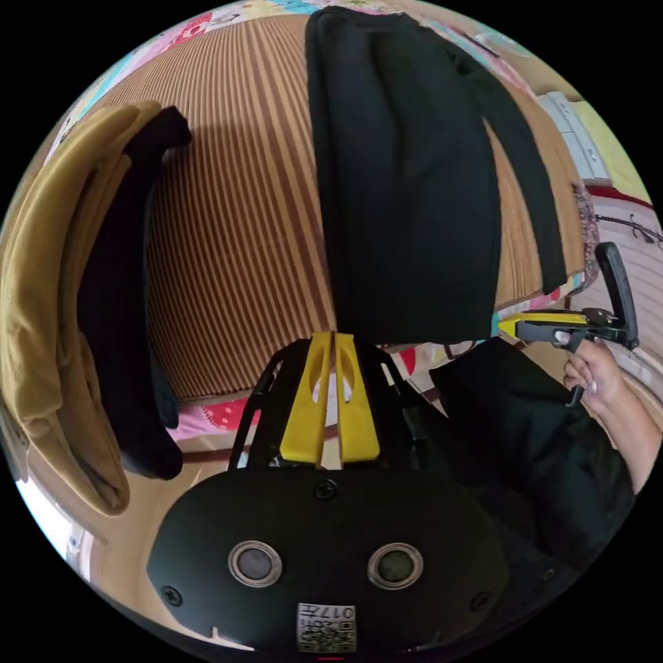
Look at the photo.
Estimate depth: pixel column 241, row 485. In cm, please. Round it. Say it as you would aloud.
Four centimetres
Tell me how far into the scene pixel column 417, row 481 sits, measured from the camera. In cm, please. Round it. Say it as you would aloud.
Five centimetres
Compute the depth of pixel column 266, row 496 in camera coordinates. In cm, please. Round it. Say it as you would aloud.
Four centimetres
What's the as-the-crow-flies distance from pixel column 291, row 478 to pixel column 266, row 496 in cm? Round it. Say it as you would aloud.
One centimetre
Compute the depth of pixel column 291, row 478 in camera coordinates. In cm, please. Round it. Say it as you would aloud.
Five centimetres
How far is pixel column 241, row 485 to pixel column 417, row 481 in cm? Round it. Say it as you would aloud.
Five centimetres
